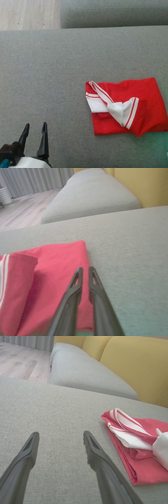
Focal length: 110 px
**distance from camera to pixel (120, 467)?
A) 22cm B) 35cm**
A) 22cm

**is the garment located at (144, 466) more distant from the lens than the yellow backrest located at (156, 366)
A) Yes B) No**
B) No

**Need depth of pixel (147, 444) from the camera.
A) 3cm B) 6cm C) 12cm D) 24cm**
D) 24cm

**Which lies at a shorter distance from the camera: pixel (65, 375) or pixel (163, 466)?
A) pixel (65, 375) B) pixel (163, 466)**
B) pixel (163, 466)

